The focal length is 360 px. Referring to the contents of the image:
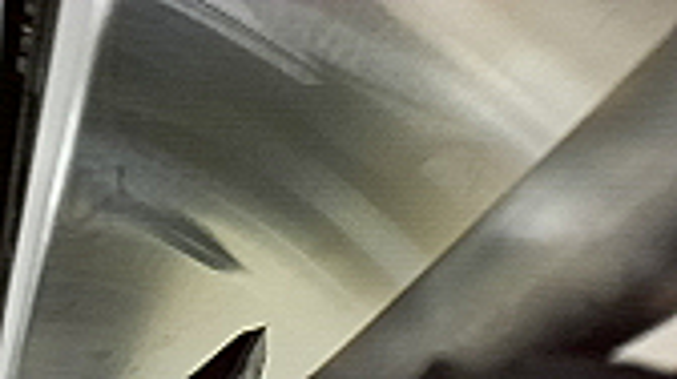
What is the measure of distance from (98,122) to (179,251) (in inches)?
2.14

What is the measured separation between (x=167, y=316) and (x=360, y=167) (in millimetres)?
102

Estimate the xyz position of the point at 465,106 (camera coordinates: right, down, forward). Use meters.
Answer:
(0.047, -0.030, 0.134)

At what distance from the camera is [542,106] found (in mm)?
143

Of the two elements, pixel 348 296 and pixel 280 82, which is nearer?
pixel 280 82

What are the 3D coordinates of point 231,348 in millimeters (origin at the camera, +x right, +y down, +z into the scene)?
(-27, 41, 93)

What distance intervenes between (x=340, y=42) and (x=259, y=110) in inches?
1.19

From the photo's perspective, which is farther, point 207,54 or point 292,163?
point 292,163

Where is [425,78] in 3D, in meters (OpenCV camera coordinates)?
(0.029, -0.037, 0.122)

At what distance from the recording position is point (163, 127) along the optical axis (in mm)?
98

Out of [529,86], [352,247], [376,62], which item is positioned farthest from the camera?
[352,247]

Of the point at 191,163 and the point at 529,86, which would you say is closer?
the point at 191,163

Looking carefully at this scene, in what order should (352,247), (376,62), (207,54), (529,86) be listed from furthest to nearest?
(352,247) > (529,86) > (376,62) > (207,54)

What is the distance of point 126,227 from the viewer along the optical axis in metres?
0.116

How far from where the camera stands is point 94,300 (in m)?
0.136

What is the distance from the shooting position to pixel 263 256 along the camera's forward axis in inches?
5.68

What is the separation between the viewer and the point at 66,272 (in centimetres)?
12.2

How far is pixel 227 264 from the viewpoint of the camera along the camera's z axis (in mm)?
141

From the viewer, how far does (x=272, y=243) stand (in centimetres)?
14.1

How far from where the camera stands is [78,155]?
3.78 inches

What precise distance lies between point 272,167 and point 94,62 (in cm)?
5.5

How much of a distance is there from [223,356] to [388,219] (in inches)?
3.49

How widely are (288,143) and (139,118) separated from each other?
0.138ft
